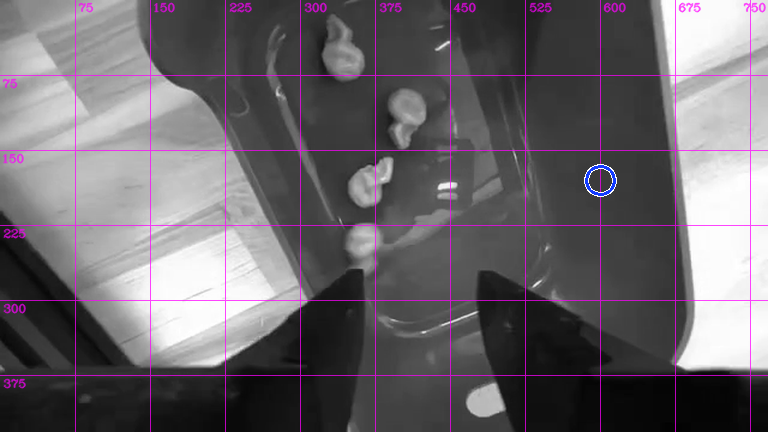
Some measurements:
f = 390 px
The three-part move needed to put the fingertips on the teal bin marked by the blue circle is two inches right, one inch up and one inch forward.
